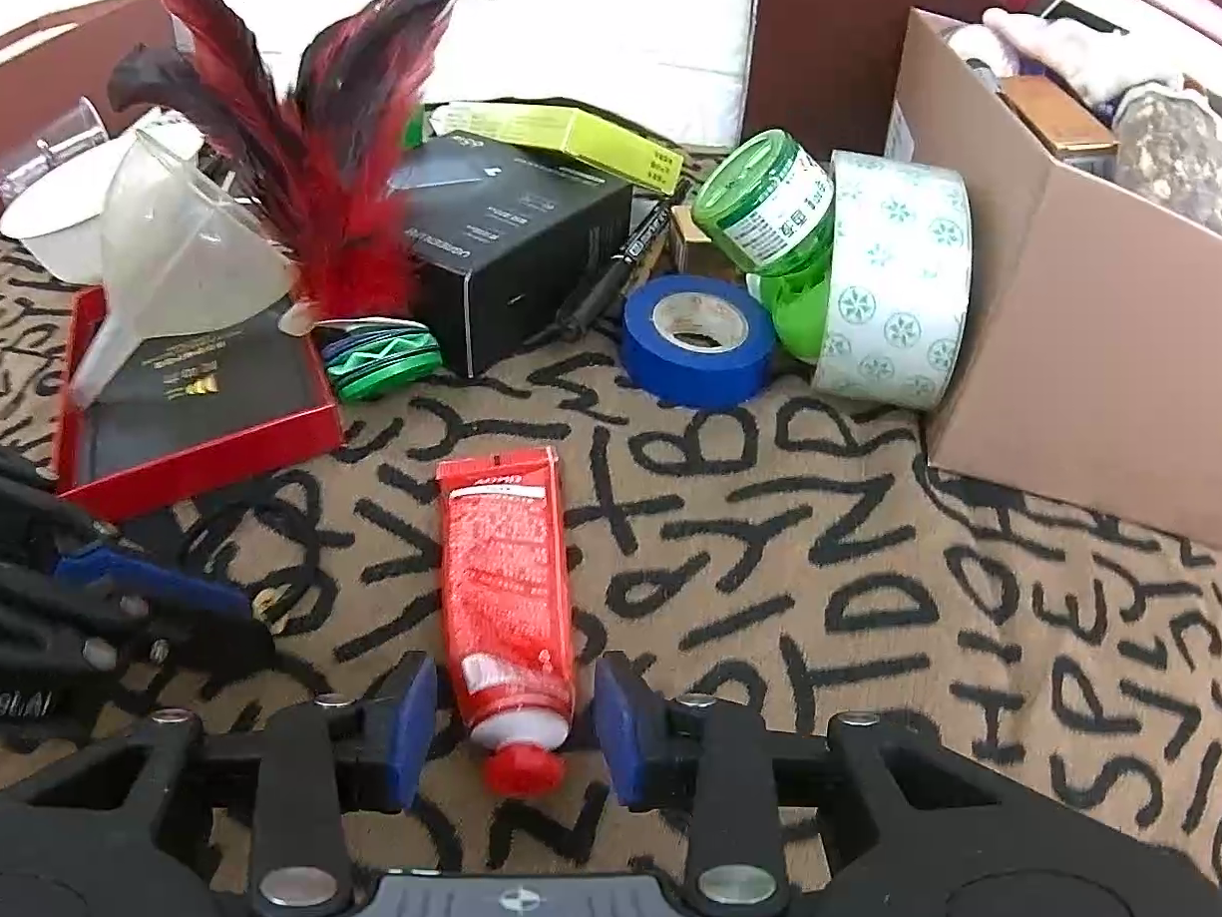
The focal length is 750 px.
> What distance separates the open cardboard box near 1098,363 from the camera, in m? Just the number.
0.179
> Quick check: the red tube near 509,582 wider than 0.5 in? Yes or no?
yes
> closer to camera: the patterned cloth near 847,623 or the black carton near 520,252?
patterned cloth
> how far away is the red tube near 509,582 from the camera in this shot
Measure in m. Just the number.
0.182
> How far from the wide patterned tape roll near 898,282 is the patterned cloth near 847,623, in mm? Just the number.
104
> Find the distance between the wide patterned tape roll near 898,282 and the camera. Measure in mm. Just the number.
202
